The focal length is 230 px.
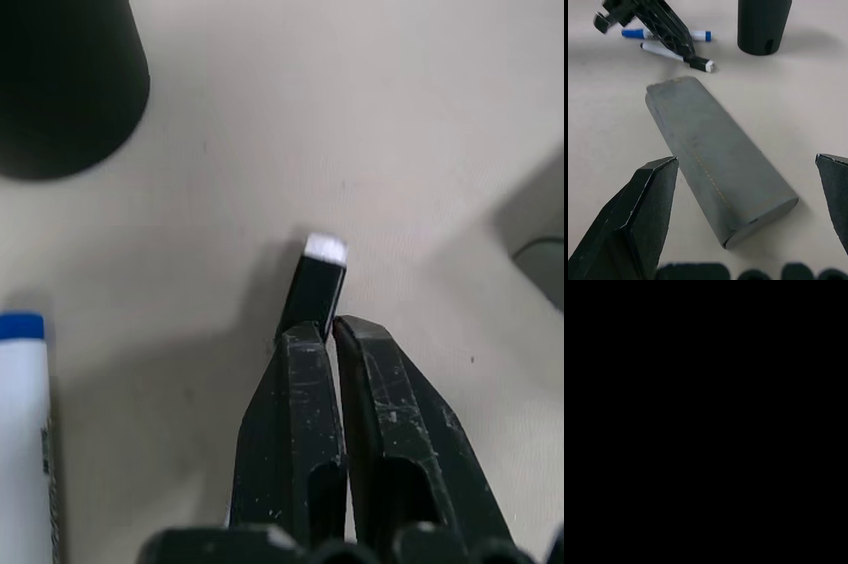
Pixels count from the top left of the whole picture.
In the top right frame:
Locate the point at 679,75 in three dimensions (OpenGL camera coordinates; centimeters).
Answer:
(-3.0, 7.0, -25.1)

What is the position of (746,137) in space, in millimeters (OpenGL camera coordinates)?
(28, 2, -164)

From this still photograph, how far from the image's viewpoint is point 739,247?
0.137m

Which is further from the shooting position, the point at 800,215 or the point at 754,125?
the point at 754,125

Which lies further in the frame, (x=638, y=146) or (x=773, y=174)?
(x=638, y=146)

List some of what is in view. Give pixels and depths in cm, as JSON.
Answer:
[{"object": "closed case", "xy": [717, 186], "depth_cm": 13.2}]

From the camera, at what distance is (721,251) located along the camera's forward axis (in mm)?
137

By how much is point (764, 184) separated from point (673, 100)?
0.100m

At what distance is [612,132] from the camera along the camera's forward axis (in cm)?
20.2

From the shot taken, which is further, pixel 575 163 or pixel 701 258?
pixel 575 163

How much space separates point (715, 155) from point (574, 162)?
11.5cm

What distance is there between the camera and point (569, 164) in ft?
0.602

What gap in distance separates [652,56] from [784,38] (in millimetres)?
176

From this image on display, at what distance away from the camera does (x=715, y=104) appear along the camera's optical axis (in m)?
0.186

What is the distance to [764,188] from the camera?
0.131 metres

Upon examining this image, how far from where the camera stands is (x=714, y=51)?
28.5 centimetres

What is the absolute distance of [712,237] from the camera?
14.5 centimetres

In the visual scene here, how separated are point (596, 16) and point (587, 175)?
0.163 m
